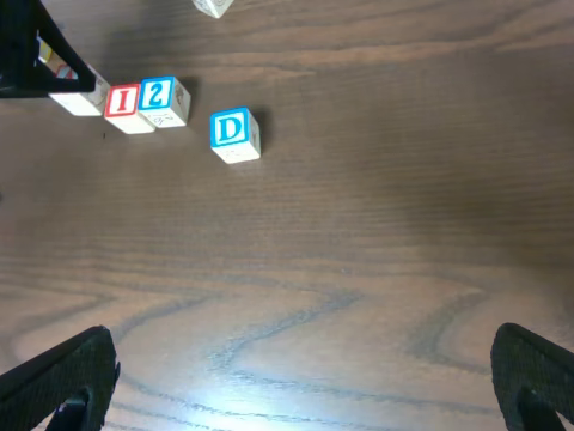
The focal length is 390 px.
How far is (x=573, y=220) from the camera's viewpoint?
0.803 feet

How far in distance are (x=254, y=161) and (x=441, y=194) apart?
0.472ft

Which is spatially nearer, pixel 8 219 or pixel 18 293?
pixel 18 293

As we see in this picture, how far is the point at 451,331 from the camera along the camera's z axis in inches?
9.70

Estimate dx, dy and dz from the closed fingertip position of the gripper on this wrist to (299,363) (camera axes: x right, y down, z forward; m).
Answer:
(0.006, 0.066, 0.169)

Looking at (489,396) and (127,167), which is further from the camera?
(127,167)

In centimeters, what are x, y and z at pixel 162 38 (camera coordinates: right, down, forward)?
(-11.8, -16.7, 36.7)

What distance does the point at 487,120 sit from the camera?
0.901 ft

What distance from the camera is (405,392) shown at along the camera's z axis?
0.801ft

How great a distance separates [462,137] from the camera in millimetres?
276

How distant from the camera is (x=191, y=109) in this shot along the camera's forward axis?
338 mm

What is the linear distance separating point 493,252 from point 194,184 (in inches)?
8.94

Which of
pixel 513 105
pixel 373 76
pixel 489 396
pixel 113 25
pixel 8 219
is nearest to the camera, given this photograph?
pixel 489 396

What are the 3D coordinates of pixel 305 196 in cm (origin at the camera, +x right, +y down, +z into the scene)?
(1.4, -1.4, 29.3)

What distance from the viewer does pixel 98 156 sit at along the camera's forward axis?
1.145 ft

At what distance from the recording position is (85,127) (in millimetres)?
361

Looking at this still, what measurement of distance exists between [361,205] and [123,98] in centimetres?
21.0

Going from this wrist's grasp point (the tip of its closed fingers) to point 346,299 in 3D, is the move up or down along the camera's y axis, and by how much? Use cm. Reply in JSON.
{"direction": "down", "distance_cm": 2.4}

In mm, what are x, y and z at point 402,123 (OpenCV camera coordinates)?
(87, -69, 289)

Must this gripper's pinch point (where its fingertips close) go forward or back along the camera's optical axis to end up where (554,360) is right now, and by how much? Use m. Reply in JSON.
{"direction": "back", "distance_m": 0.023}

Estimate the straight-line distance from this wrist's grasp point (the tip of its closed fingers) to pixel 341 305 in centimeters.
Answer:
17.8

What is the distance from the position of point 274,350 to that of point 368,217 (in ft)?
0.376

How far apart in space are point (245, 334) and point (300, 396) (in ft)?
0.184

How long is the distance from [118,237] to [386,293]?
0.714 feet

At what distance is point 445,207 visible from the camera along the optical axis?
0.874 feet

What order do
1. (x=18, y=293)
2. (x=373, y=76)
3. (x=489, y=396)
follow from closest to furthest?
(x=489, y=396) → (x=373, y=76) → (x=18, y=293)
